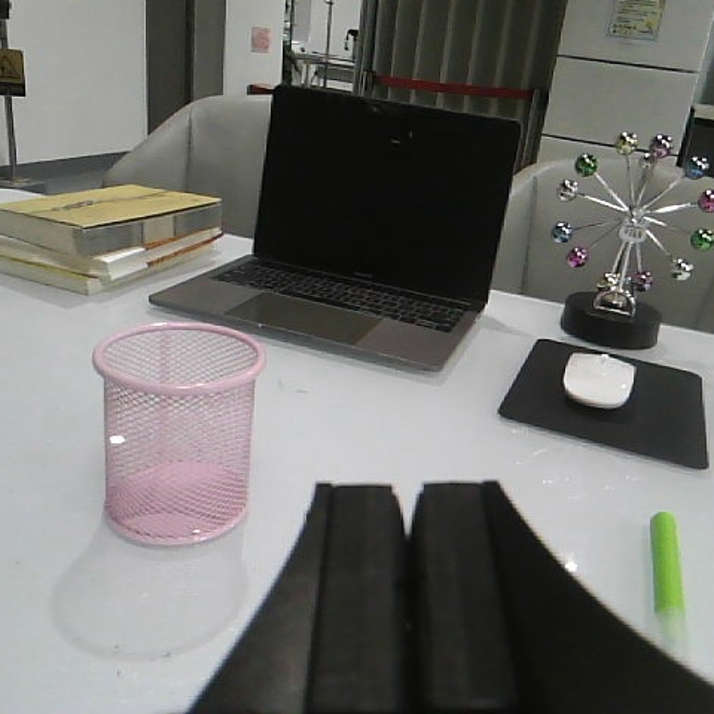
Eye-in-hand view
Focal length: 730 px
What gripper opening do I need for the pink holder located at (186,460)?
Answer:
approximately 3.0 inches
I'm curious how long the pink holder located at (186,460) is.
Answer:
approximately 5.0 inches
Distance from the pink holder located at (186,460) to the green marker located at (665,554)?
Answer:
approximately 10.8 inches
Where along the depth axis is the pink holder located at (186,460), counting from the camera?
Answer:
approximately 15.1 inches
